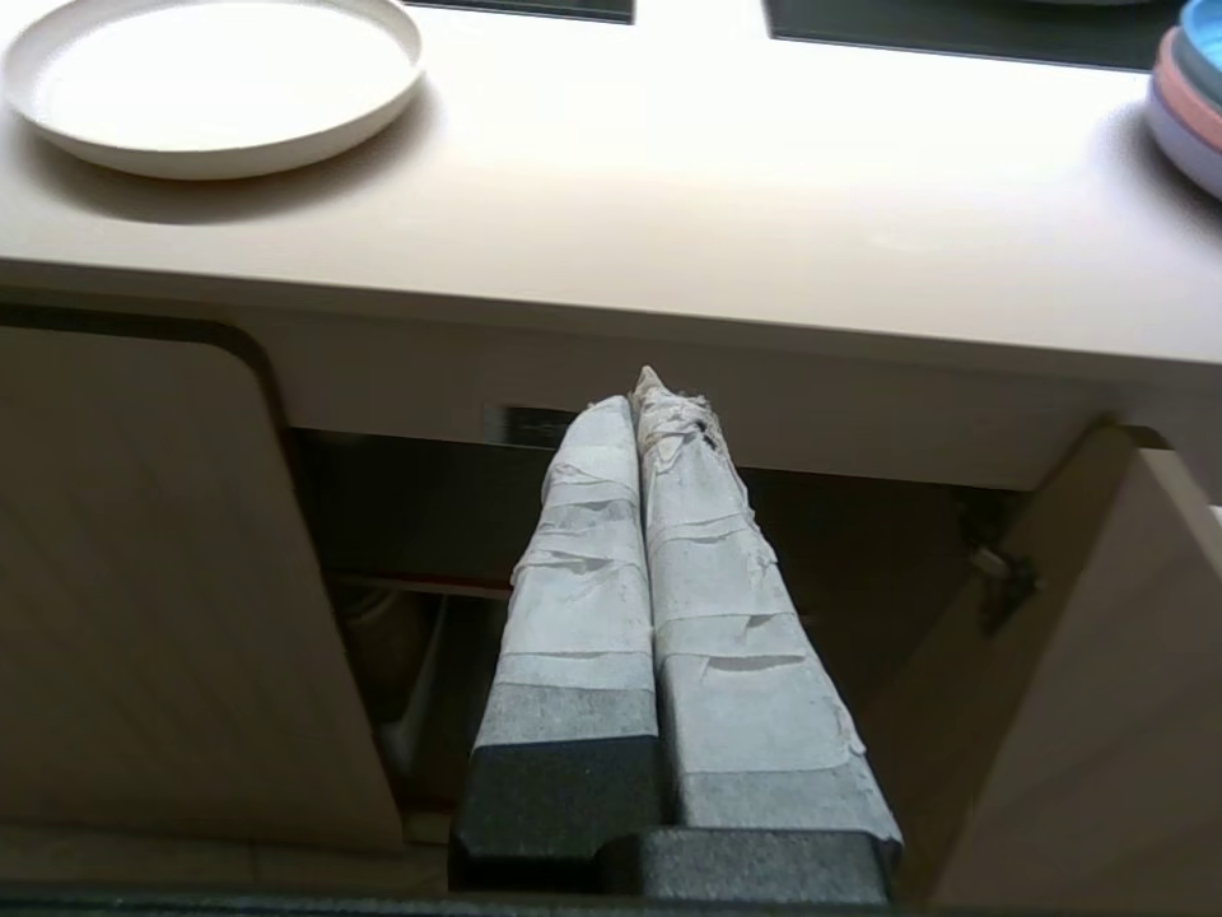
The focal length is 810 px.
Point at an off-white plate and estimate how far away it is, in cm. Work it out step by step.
Pixel: (172, 87)
Edges: (4, 89), (414, 89)
Size in pixels = 414 - 4 = 410 px
Real size ≈ 18.1 cm
Depth = focal length × real size / size in pixels = 810 × 18.1 / 410 = 35.8 cm
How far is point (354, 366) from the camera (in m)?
0.375
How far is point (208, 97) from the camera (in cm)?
39.5
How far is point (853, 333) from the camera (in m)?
0.332
